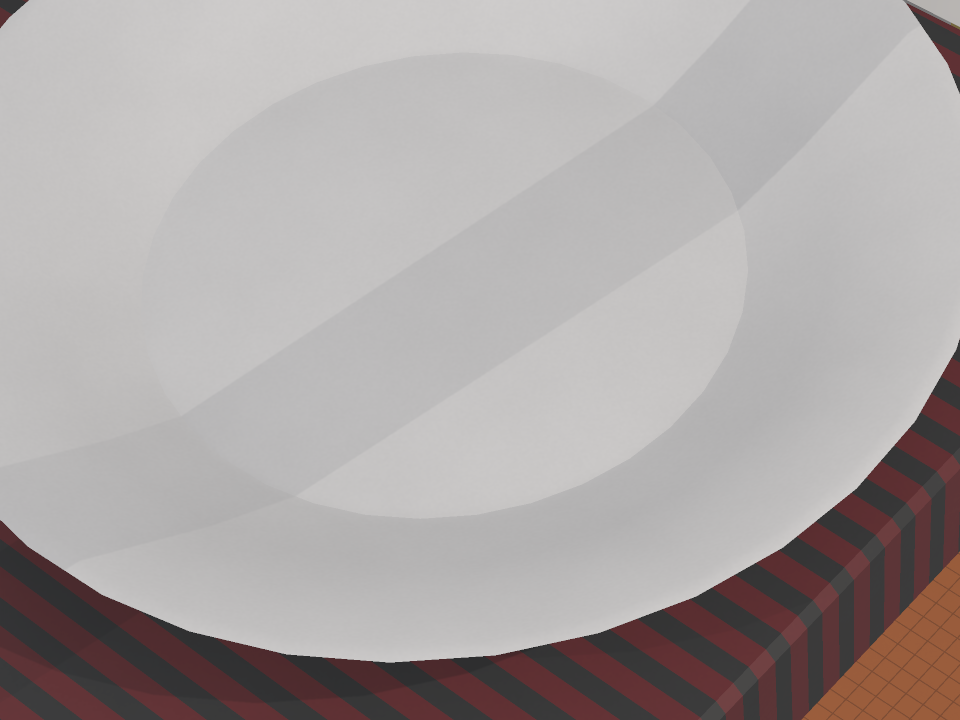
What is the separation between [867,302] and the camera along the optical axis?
0.612 metres

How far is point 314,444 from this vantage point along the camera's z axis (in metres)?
0.615

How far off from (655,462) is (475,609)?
50mm

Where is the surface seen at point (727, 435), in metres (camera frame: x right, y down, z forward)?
(0.043, 0.013, 0.603)

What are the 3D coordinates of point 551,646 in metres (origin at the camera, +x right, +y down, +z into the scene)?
(0.012, 0.049, 0.588)

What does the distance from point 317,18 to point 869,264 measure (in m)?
0.127

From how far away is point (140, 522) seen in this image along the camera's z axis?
594 millimetres

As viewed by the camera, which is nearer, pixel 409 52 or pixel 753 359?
pixel 753 359

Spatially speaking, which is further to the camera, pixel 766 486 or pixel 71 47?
pixel 71 47

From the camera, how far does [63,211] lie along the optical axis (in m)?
0.647

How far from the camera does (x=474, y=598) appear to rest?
57.7cm

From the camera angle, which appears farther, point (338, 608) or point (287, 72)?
point (287, 72)

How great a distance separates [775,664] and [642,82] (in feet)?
0.432

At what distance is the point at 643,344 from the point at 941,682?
76.6cm

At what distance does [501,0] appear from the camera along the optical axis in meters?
0.675

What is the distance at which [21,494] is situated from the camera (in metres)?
0.592

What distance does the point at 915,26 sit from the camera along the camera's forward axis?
0.642 metres

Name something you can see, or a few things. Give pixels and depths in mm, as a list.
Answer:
- plate (459, 302): 633 mm
